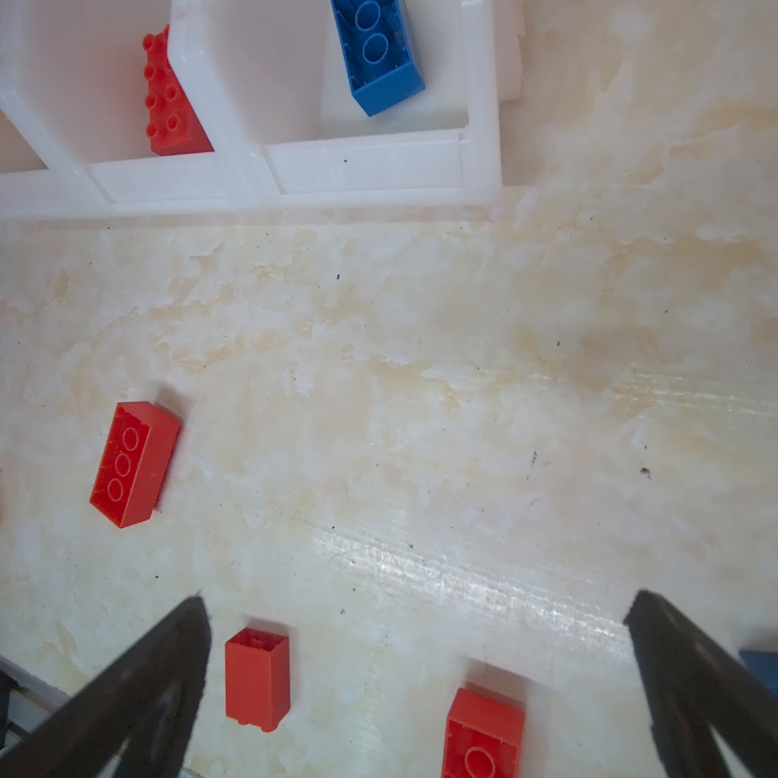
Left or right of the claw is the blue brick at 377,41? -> left
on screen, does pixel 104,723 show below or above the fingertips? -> below
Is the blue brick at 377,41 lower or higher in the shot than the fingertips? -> higher
